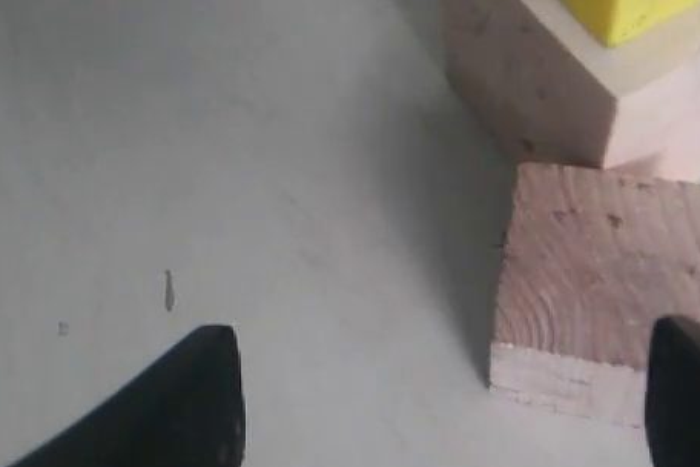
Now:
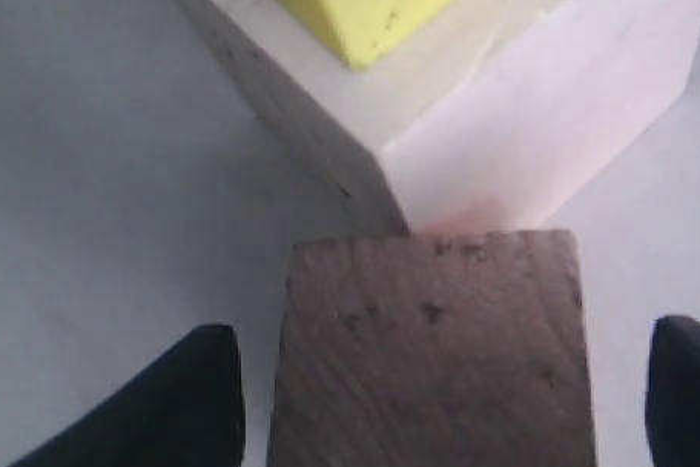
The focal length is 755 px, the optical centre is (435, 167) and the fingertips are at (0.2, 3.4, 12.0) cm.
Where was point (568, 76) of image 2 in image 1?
out of view
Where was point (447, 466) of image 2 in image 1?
[619, 310]
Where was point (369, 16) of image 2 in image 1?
[631, 14]
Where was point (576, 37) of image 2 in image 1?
out of view
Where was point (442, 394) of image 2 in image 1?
[618, 269]
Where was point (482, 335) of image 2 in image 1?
[648, 240]
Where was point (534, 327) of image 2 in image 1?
[684, 241]
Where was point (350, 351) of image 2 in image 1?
[558, 233]
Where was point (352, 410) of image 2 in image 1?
[557, 267]
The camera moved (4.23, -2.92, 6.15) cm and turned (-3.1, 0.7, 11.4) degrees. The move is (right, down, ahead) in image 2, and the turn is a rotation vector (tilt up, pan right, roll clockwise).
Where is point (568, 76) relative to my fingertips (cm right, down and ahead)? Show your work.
Same point in image 1: out of view, so can't triangulate
Depth ~ 13.3 cm
Right of the camera = (x - centre x) * depth / focal length = (568 - 435) * 13.3 / 755 = 2.3 cm
Down from the camera = (y - centre y) * depth / focal length = (76 - 167) * 13.3 / 755 = -1.6 cm
Offset = (right, down, depth) - fingertips = (2.3, -1.6, 13.3) - (0.2, 3.4, 12.0) = (2.1, -5.0, 1.3) cm
If I closed now, would that point be between the fingertips? no
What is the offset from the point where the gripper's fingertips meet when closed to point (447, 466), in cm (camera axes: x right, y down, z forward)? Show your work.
Same point in image 1: (619, 310)
Lens distortion: small
Corrected for the turn = (619, 310) rotated by (3.1, -0.7, -11.4) degrees = (628, 230)
Shift in y = 230 - 466 = -236 px
Pixels from centre = 230 - 167 = 63 px
Depth = (focal length * move down - pixels from centre * move ahead) / shift = (755 * (-2.92) - 63 * 6.15) / (-236) = (-2204.6 - 387.45) / (-236) = -2592.05 / (-236) = 11.0 cm
Right of the camera = (x - centre x) * depth / focal length = (447 - 435) * 11.0 / 755 = 0.2 cm
Down from the camera = (y - centre y) * depth / focal length = (466 - 167) * 11.0 / 755 = 4.4 cm
Offset = (right, down, depth) - fingertips = (0.2, 4.4, 11.0) - (0.2, 3.4, 12.0) = (0.0, 1.0, -1.0) cm
If I closed now, would that point be between the fingertips? yes
